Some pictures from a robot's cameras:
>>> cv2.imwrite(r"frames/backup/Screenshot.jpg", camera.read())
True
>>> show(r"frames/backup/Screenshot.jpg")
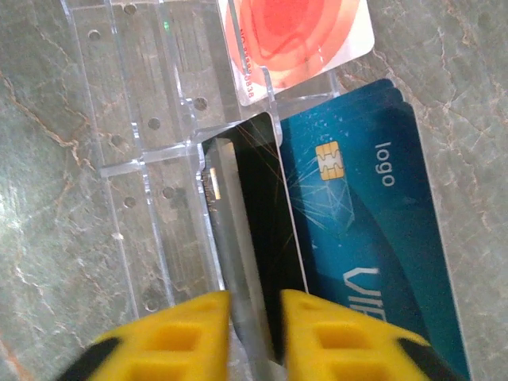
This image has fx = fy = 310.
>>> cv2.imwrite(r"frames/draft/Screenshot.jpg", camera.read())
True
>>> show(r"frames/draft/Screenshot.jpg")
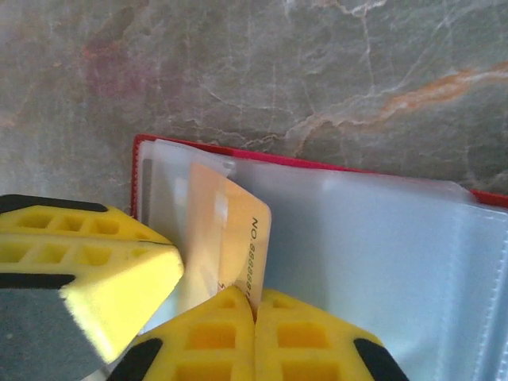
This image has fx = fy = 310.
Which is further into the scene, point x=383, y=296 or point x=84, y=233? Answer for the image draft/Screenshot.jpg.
Point x=84, y=233 is further.

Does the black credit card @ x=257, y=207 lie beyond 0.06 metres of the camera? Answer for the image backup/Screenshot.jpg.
Yes.

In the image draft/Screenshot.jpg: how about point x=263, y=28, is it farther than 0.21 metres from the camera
No.

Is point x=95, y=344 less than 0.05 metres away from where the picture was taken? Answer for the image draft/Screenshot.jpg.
No.

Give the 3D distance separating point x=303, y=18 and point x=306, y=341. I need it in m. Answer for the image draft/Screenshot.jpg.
Approximately 0.09 metres.

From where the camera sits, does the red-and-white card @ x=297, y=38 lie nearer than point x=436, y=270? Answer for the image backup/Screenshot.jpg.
No.

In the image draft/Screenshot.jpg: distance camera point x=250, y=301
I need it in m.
Close to 0.08 metres.

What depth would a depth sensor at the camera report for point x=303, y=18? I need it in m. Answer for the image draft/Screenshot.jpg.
I'd say 0.10 metres.

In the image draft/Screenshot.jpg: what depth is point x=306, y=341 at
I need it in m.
0.07 metres or so.

